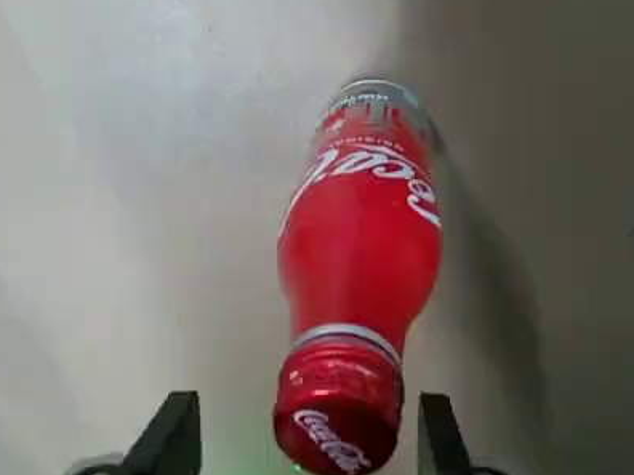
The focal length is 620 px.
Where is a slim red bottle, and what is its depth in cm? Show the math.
Position in the image: (361, 235)
Edge pixels: (279, 260), (428, 296)
Apparent span = √((428 − 279)² + (296 − 260)²) = 153 px
Physical span ≈ 4.4 cm
Depth = focal length × physical span ÷ apparent span = 620 × 4.4 ÷ 153 = 17.8 cm
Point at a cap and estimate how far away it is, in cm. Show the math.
Position in the image: (338, 391)
Edge pixels: (278, 397), (399, 417)
Apparent span = √((399 − 278)² + (417 − 397)²) = 123 px
Physical span ≈ 2.6 cm
Depth = focal length × physical span ÷ apparent span = 620 × 2.6 ÷ 123 = 13.1 cm
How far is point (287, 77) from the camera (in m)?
0.281
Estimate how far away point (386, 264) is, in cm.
16.7
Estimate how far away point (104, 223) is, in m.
0.328
